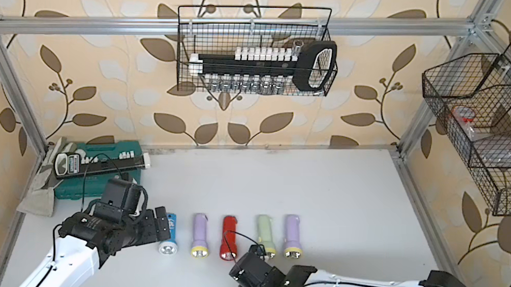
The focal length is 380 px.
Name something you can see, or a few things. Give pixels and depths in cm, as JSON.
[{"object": "purple flashlight", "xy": [292, 249], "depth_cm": 96.1}, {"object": "purple flashlight back row", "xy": [200, 249], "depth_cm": 96.8}, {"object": "red item in basket", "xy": [465, 116], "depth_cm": 81.6}, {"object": "socket set on case", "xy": [64, 165], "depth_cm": 109.6}, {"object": "socket set in basket", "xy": [311, 65], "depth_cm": 84.8}, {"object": "folded paper manual", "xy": [40, 201], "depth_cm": 109.3}]
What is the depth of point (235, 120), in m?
1.178
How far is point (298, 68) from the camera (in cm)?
84.3
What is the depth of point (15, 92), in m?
1.073
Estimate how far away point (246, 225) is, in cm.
103.0
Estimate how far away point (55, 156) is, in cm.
112.4
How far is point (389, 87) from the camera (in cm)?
108.6
